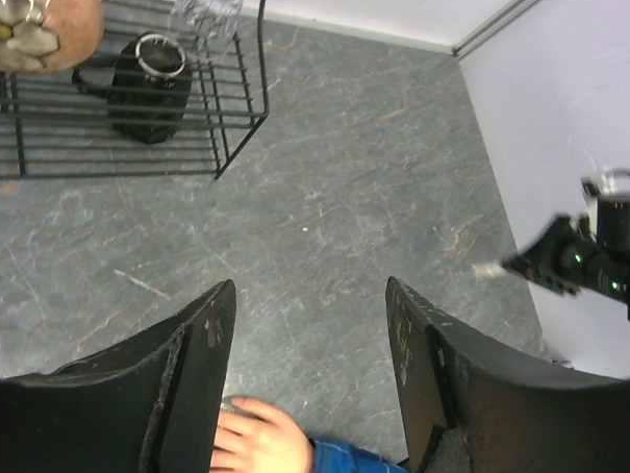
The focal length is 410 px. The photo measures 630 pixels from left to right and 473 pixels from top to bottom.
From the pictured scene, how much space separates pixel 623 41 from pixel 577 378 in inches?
34.63

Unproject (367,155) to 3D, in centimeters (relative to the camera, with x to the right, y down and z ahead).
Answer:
(8.8, -13.7, 69.3)

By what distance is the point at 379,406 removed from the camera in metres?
0.583

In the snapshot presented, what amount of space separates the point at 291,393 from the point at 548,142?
702mm

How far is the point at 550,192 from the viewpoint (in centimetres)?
82.7

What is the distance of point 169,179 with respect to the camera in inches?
20.02

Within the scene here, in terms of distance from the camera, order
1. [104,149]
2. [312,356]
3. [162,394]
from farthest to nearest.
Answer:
[312,356] > [104,149] > [162,394]

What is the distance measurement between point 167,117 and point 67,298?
22.5cm

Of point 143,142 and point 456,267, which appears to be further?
point 456,267

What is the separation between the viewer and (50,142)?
447mm

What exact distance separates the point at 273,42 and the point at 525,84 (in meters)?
0.539

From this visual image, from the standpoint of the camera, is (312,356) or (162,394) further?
(312,356)

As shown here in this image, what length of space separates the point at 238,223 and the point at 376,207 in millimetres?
243

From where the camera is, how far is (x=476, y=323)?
0.731m

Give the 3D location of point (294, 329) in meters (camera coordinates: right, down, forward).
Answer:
(-0.028, 0.124, 0.545)

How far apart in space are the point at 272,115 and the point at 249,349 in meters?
0.340

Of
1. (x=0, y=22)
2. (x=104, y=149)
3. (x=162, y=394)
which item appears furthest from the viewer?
(x=104, y=149)

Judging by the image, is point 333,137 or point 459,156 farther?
point 459,156

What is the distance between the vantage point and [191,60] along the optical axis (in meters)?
0.423

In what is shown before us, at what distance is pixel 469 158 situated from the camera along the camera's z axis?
842 millimetres

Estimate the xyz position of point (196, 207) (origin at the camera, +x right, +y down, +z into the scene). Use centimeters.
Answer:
(-15.0, -3.6, 51.7)

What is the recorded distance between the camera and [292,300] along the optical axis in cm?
55.5

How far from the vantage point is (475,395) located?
0.225 ft
